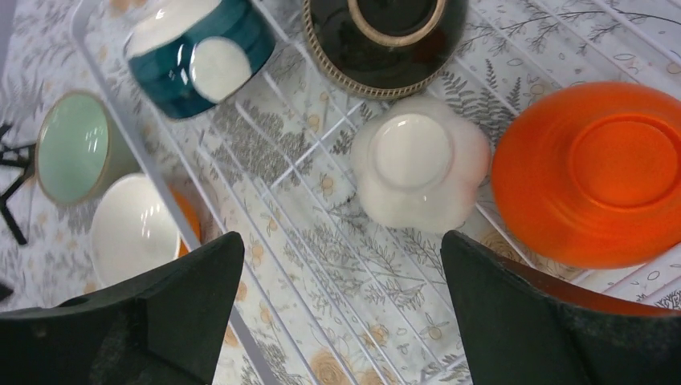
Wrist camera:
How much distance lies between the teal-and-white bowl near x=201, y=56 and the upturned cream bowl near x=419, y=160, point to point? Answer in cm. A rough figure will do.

16

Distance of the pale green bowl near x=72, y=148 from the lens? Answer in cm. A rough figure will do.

38

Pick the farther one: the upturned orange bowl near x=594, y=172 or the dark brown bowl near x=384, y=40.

dark brown bowl

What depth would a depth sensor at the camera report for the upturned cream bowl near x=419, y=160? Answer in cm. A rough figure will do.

21

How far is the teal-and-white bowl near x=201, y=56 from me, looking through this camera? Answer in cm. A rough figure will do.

23

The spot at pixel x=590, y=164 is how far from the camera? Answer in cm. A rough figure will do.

17

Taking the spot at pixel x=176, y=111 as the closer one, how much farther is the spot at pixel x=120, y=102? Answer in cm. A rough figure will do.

17

